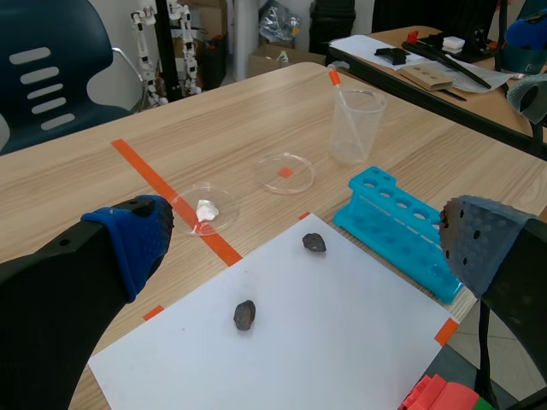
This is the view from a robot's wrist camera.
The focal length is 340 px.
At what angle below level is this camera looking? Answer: 43 deg
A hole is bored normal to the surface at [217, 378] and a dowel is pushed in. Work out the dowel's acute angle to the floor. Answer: 90 deg
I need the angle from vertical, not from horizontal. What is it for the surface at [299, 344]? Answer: 89 deg
